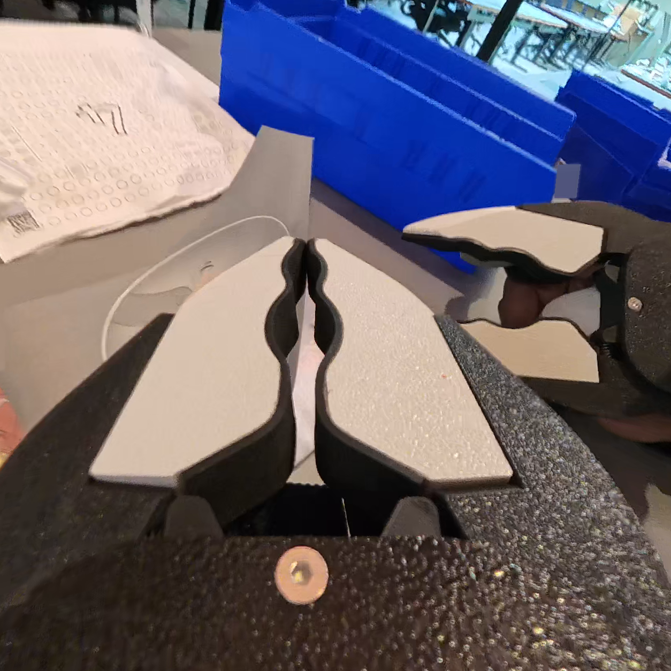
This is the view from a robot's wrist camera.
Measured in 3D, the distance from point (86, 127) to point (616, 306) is 31.1 centimeters.
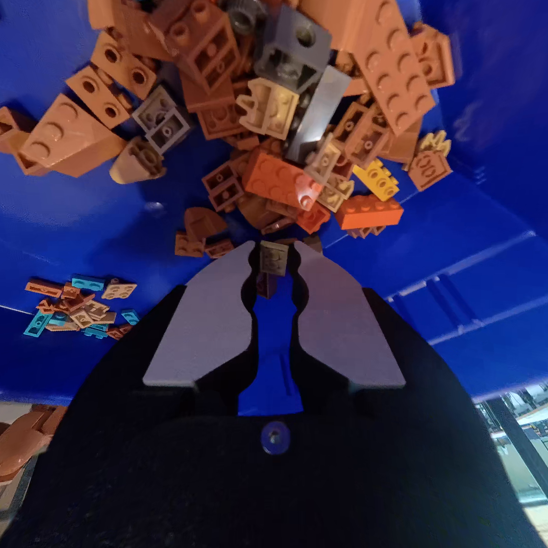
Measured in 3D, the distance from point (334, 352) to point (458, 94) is 10.6 centimeters.
